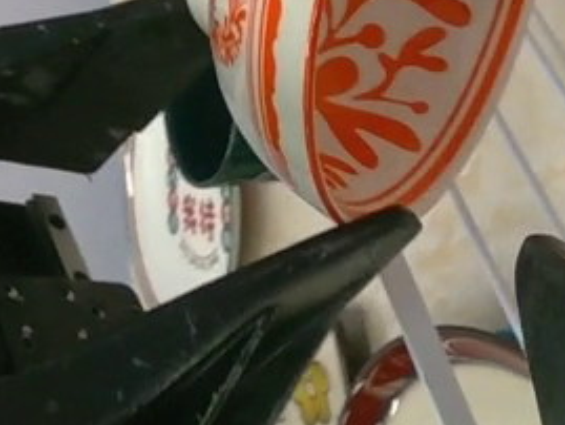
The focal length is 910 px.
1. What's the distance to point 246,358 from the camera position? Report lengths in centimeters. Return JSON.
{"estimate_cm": 19.8}
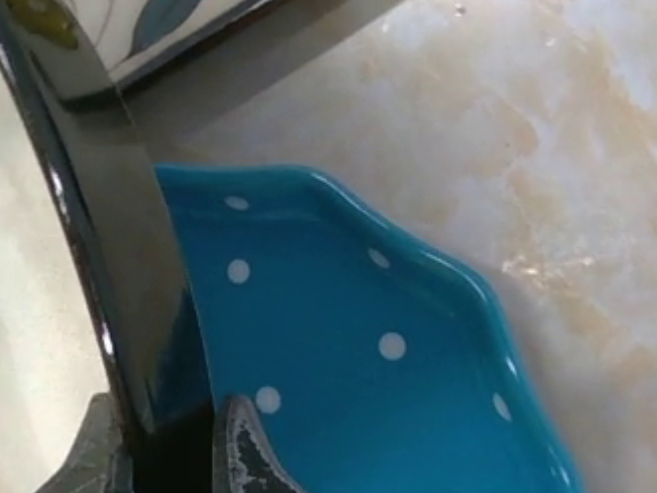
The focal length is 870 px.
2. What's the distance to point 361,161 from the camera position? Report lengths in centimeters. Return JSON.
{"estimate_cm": 24.5}
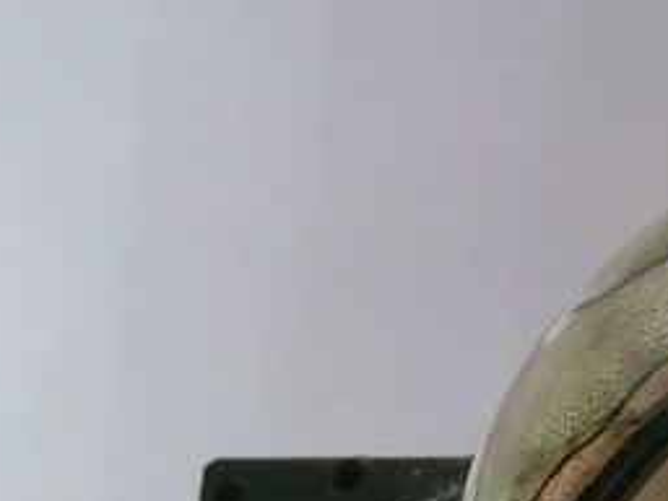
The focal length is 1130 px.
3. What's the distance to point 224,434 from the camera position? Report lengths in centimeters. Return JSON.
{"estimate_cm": 85.0}
